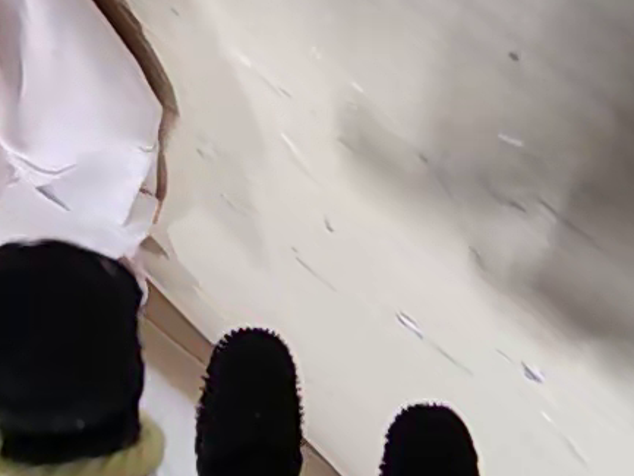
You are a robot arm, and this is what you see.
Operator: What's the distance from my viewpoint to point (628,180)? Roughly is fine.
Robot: ~12 centimetres.
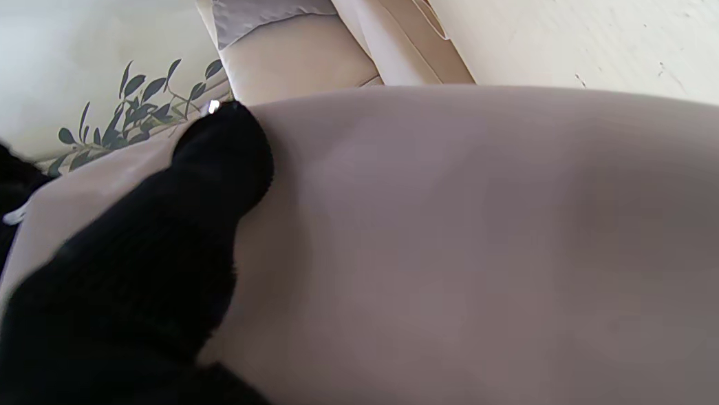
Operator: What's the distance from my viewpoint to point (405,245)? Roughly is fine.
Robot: ~10 centimetres.
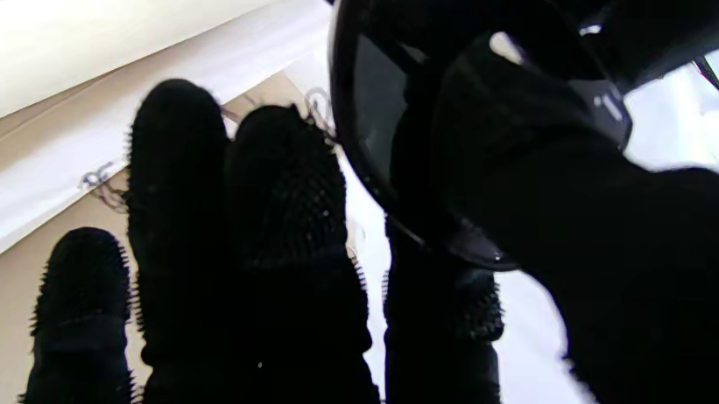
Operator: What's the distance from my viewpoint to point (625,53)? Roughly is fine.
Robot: ~13 centimetres.
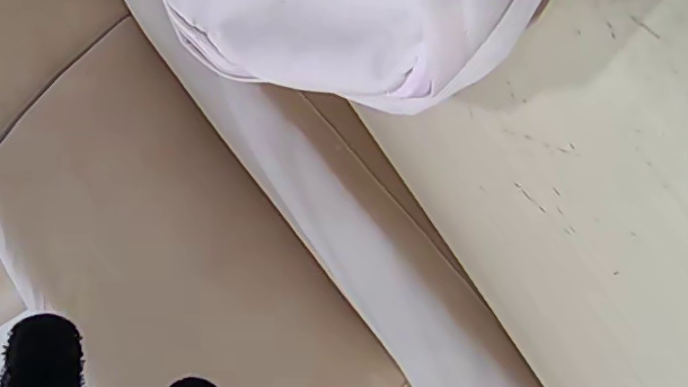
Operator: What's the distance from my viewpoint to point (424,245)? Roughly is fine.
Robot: ~47 centimetres.
